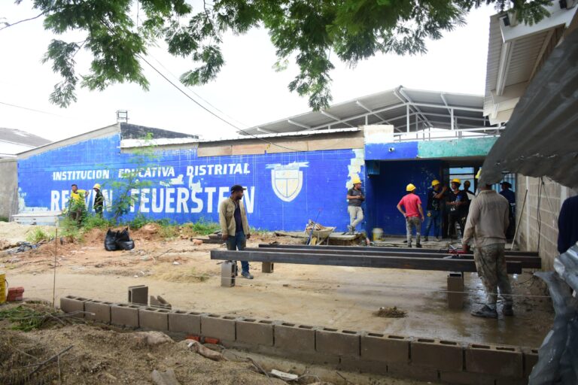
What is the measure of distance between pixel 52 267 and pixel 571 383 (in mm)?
9718

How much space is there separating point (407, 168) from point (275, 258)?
338 inches

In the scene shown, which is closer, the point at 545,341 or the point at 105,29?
the point at 545,341

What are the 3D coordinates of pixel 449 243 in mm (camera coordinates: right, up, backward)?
(4501, -1423, -11031)

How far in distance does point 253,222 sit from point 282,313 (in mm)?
9012

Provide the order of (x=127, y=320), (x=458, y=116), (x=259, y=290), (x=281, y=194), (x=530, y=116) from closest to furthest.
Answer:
1. (x=530, y=116)
2. (x=127, y=320)
3. (x=259, y=290)
4. (x=281, y=194)
5. (x=458, y=116)

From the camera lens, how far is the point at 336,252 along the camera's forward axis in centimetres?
702

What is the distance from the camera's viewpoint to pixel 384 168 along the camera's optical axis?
45.5 feet

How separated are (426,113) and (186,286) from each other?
46.2 feet

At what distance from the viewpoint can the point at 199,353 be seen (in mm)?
3986

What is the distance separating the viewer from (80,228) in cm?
1345

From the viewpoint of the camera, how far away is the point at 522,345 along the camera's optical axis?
389cm

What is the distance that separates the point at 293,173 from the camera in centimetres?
1352

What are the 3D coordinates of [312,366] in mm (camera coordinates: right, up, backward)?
(238, -1752, -3961)

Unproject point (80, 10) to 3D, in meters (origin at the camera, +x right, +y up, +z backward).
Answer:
(-1.89, 1.66, -3.57)

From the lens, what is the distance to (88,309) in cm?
521

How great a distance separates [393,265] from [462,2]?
12.1ft

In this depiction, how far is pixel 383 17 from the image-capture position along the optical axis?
2678 millimetres

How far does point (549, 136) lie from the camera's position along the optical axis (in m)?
2.34

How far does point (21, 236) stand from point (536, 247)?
15228 millimetres

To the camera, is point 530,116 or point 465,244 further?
point 465,244

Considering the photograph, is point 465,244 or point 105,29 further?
point 465,244

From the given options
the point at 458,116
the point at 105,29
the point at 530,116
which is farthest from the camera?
the point at 458,116
